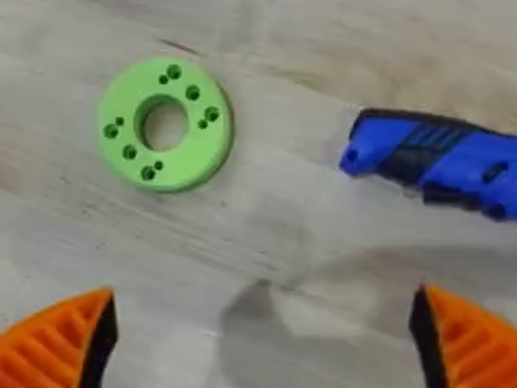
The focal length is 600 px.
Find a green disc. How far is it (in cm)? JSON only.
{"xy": [159, 81], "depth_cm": 40.0}
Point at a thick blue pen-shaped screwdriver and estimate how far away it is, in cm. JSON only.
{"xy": [489, 172], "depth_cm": 35.2}
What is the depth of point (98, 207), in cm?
42.4
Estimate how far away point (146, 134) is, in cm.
41.7
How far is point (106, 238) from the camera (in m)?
0.424
